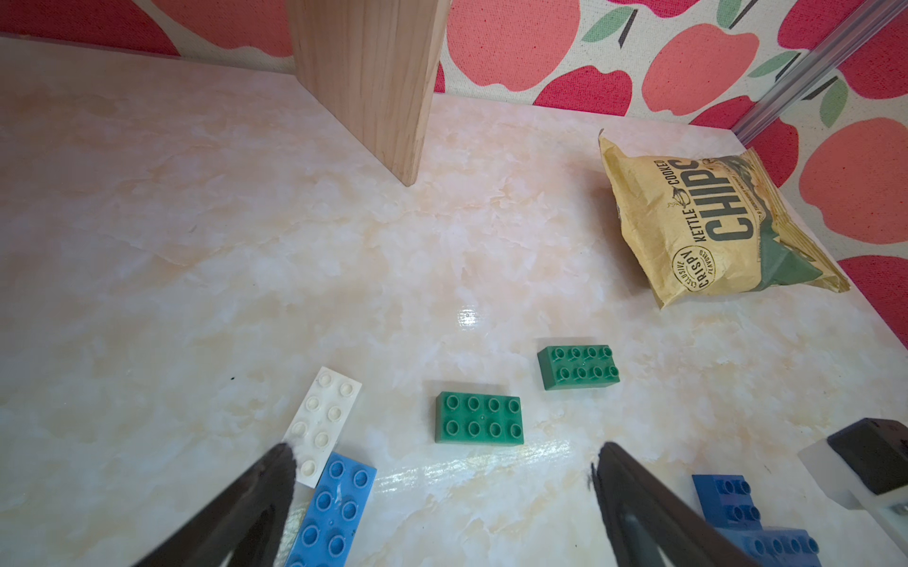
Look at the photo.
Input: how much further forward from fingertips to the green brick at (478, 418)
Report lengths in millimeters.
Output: 103mm
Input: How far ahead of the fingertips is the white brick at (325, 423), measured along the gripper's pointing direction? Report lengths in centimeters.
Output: 8.5cm
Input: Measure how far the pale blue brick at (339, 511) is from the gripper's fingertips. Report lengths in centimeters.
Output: 14.1cm
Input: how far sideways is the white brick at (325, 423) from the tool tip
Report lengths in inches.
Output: left: 3.2in
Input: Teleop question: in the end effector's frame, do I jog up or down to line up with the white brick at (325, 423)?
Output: down
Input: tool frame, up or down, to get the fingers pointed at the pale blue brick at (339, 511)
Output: down
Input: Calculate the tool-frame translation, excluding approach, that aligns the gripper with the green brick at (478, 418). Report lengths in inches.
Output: right: 0.9in; down: 4.2in
